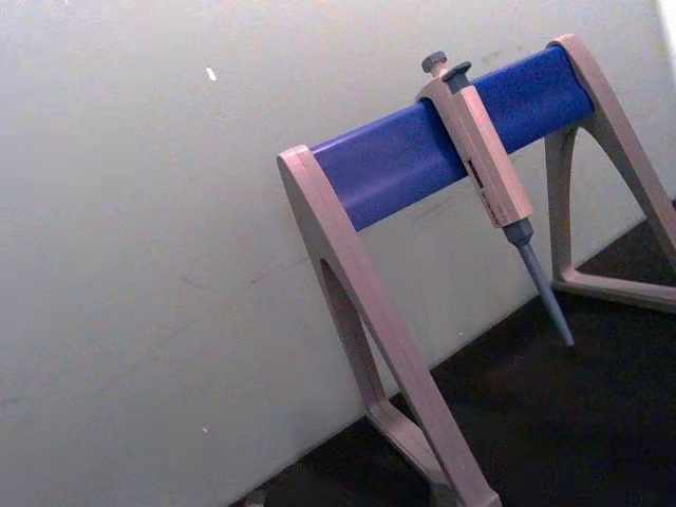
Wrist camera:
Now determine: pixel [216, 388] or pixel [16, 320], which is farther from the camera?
pixel [216, 388]
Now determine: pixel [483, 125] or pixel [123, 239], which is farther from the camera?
pixel [123, 239]
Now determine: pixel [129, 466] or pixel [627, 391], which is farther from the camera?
pixel [129, 466]
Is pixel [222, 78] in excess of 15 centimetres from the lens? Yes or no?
yes
